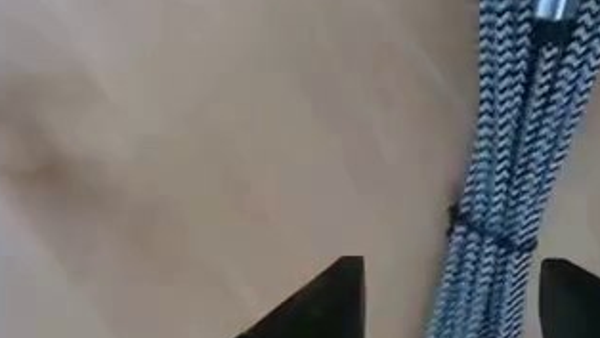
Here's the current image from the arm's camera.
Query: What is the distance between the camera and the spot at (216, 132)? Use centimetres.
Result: ~15.4 centimetres
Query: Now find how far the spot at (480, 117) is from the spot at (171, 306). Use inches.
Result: ~4.2 inches
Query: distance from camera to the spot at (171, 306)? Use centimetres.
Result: ~18.2 centimetres
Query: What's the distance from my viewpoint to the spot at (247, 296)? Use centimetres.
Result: ~17.3 centimetres
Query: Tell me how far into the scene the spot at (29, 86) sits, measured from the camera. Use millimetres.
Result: ~162 millimetres
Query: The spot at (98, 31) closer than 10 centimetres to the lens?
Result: nope
